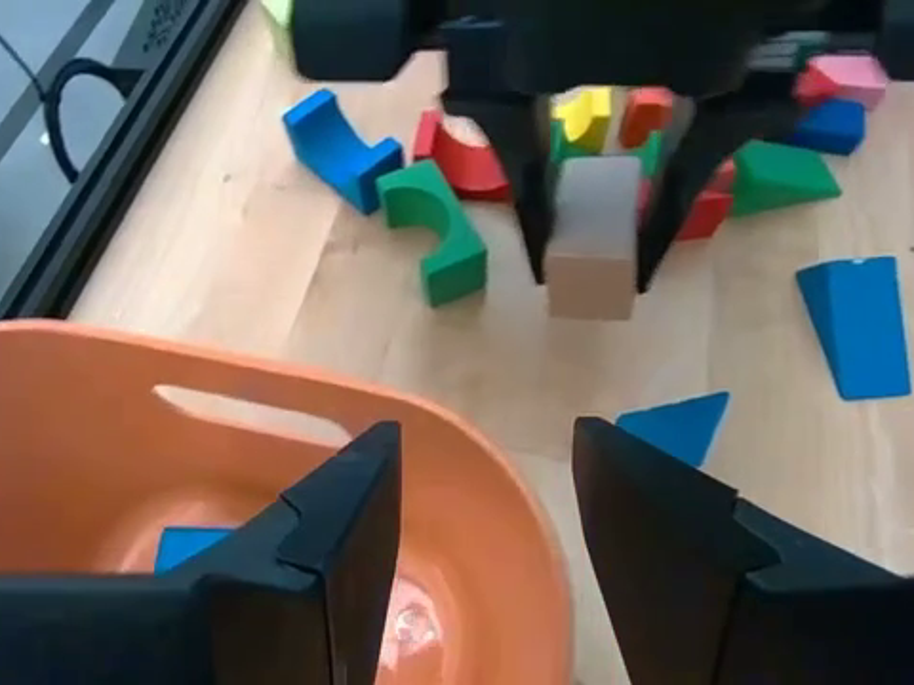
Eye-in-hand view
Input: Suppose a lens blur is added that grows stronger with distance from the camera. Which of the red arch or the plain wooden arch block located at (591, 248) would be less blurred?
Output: The plain wooden arch block
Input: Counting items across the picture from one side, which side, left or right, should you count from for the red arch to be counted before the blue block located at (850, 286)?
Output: Left
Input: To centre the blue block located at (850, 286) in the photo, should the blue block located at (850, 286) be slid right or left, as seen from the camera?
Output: Left
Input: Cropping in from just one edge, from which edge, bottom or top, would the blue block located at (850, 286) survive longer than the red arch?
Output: Top
